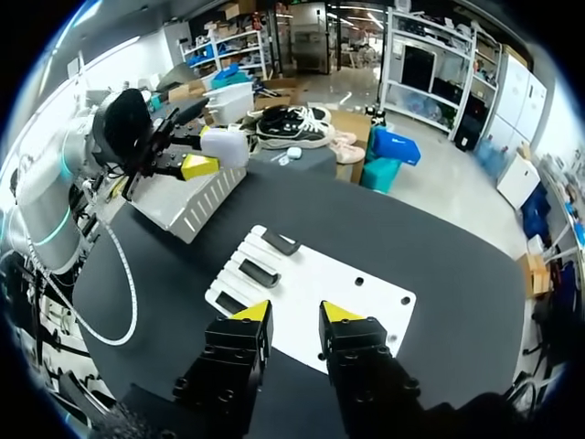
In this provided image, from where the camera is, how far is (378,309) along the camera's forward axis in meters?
0.243

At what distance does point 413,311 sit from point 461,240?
0.666ft

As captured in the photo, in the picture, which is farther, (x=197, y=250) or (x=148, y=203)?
(x=148, y=203)

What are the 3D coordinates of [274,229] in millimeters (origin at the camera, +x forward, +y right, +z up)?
(345, -39, 1)

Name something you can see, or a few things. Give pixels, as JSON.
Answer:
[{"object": "slotted grey box", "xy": [187, 196]}]

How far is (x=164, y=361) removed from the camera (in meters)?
0.209

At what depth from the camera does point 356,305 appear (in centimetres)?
25.2

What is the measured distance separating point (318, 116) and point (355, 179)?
56.7 cm

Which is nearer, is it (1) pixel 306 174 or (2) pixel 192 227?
(2) pixel 192 227

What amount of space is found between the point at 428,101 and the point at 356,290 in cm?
305.0

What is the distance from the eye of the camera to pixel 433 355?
0.193 metres

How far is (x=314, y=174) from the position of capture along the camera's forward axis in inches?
16.66

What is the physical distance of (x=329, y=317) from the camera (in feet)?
0.297

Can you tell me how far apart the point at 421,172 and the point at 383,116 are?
684 millimetres

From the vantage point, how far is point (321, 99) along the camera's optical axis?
100.73 inches

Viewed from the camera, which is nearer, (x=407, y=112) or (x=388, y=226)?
(x=388, y=226)

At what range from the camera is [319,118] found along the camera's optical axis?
67.6cm

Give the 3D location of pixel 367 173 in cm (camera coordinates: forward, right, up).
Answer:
(109.2, 43.8, 34.6)
